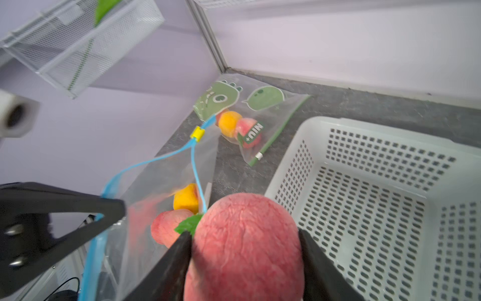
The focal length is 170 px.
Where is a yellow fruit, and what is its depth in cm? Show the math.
Pixel: (229, 118)
Opposite edges: (224, 134), (233, 111)
Apparent size = √((233 − 224)² + (134 − 111)²) = 25 px
Actual size ≈ 6.8 cm
Distance = focal length × actual size ÷ apparent size = 170 × 6.8 ÷ 25 = 46.2 cm
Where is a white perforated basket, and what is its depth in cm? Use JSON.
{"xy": [379, 188], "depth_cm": 31.9}
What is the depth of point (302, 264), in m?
0.080
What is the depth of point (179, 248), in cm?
8.0
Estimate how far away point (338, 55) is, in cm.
44.8
